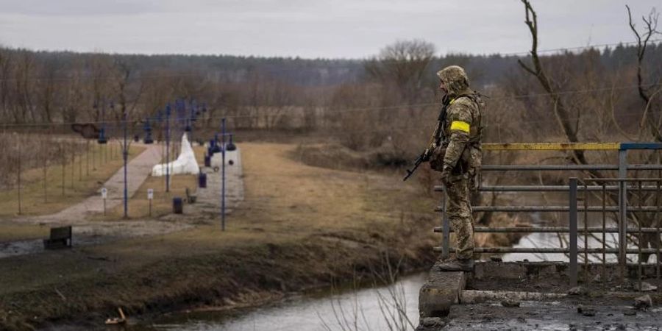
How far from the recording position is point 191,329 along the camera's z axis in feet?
91.6

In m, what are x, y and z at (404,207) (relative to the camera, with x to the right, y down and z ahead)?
(3.29, 1.88, 49.00)

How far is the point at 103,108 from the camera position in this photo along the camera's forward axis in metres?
68.4

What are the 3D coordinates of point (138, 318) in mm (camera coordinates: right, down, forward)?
(-5105, 4070, 29188)

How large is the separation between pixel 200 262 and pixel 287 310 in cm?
391

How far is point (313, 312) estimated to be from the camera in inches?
1187

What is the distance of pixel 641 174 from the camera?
2075 cm

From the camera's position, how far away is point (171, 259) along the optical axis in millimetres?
32906

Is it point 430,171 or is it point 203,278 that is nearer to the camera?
point 203,278

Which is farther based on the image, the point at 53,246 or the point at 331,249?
the point at 331,249

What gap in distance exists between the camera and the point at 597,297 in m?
10.1

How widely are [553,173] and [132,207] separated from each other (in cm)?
1734

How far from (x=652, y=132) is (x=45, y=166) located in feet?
128

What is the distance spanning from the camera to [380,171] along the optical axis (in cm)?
6912

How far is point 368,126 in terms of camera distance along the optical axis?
258 feet

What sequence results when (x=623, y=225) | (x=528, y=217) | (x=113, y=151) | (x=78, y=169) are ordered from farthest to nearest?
(x=113, y=151), (x=78, y=169), (x=528, y=217), (x=623, y=225)

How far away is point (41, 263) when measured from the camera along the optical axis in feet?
100

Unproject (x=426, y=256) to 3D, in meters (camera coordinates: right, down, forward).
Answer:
(3.53, 3.34, 40.41)

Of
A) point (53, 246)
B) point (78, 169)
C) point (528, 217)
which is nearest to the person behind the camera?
point (53, 246)

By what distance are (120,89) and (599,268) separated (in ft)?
228

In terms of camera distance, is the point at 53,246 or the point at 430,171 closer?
the point at 53,246

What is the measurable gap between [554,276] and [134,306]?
19.8 m

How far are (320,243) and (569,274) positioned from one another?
2821cm
